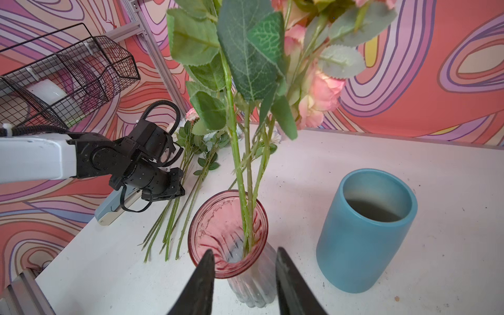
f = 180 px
Based on this photo, does the end effector appear left of the vase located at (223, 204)?
No

Looking at the frame, which way is the teal cup from the vase, up or down?
Down

Pick the teal cup as your reference: is the vase to the left or to the right in the frame?
Left

If the camera-carrying gripper advances 20 cm, do the fingertips stop short of the point even with the vase?
No

